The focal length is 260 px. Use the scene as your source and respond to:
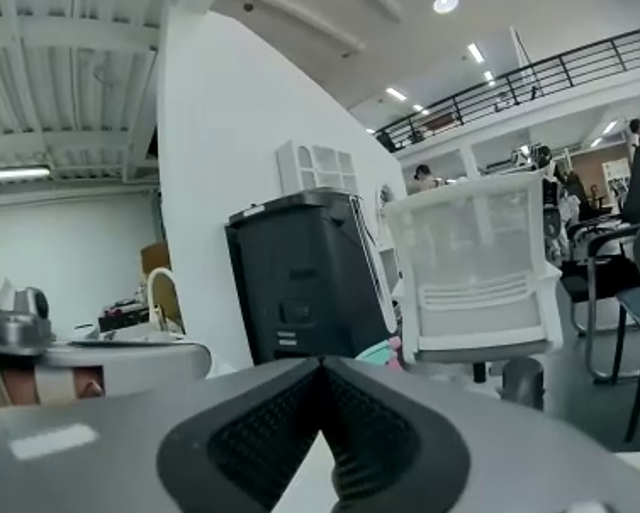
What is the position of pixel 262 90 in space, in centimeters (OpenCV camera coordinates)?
(-63.0, -176.9, 240.0)

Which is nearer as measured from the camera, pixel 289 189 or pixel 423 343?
pixel 423 343

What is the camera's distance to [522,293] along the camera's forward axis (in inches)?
24.90

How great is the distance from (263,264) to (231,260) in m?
0.202

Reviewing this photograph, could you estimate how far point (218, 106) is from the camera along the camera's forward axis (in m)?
1.215

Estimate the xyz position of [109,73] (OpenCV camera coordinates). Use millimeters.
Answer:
(-1843, -1533, 1530)

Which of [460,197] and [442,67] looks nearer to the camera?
[460,197]

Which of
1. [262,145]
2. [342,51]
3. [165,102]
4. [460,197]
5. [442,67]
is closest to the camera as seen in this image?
[460,197]

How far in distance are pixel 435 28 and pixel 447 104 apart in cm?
168.1

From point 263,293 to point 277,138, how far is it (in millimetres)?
1944

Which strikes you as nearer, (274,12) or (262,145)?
(262,145)

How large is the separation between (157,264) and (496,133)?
17.983 ft

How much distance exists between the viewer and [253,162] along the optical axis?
224.1 cm

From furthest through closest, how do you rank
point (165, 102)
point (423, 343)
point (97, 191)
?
point (97, 191) → point (165, 102) → point (423, 343)

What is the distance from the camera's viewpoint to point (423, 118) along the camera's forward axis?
495.9 cm

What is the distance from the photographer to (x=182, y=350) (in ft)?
0.448

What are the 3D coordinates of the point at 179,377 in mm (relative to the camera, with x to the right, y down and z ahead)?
(-80, 70, 131)

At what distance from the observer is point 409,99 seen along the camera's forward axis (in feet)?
17.204

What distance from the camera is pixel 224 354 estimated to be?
112.2cm

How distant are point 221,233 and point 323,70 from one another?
238.43 inches

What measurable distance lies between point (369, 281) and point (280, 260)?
415mm

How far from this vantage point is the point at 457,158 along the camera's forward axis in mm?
4754

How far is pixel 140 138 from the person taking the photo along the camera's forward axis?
235.0 centimetres
